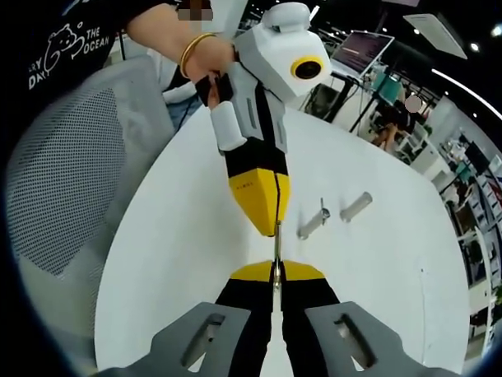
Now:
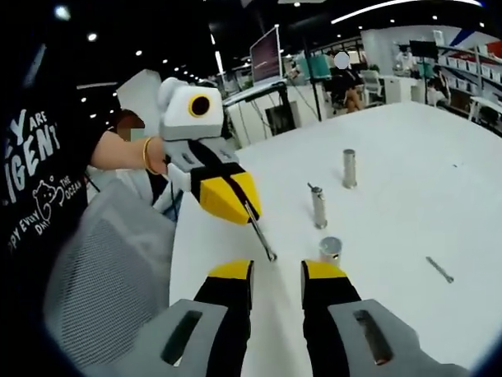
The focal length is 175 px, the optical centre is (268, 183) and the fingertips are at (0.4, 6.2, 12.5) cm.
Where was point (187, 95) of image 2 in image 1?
[310, 48]
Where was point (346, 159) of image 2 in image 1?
[360, 199]
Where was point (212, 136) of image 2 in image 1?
[280, 98]
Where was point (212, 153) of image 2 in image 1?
[271, 123]
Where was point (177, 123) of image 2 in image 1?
[270, 59]
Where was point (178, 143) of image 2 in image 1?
[248, 78]
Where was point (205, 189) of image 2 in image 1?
[254, 178]
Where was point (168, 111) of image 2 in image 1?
[274, 40]
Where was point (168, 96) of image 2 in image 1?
[285, 23]
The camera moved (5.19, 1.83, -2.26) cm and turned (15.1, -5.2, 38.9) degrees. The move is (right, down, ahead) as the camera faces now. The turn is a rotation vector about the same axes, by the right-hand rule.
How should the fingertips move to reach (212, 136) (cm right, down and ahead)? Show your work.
Same point in image 1: (280, 98)
Lens distortion: small
Without the rotation = (280, 98) rotated by (-15.1, 5.2, -38.9) degrees = (256, 152)
Shift in x = 256 − 212 = 44 px
Pixels from centre = 256 − 268 = -12 px
Depth = (focal length × move right − pixels from centre × move ahead) ÷ shift = (175 × 5.19 − (-12) × (-2.26)) ÷ 44 = (908.25 − 27.12) ÷ 44 = 881.13 ÷ 44 = 20.0 cm
Right of the camera ≈ -6.8 cm
Down from the camera ≈ -5.8 cm
Offset = (right, down, depth) − fingertips = (-6.8, -5.8, 20.0) − (0.4, 6.2, 12.5) = (-7.2, -12.0, 7.5) cm
Between the fingers? no
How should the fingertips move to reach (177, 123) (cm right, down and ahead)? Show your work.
Same point in image 1: (270, 59)
Lens distortion: noticeable, but triangulation still works here
Without the rotation = (270, 59) rotated by (-15.1, 5.2, -38.9) degrees = (230, 134)
Shift in x = 230 − 177 = 53 px
Pixels from centre = 230 − 268 = -38 px
Depth = (focal length × move right − pixels from centre × move ahead) ÷ shift = (175 × 5.19 − (-38) × (-2.26)) ÷ 53 = (908.25 − 85.88) ÷ 53 = 822.37 ÷ 53 = 15.5 cm
Right of the camera ≈ -9.4 cm
Down from the camera ≈ -6.3 cm
Offset = (right, down, depth) − fingertips = (-9.4, -6.3, 15.5) − (0.4, 6.2, 12.5) = (-9.8, -12.5, 3.0) cm
Between the fingers? no
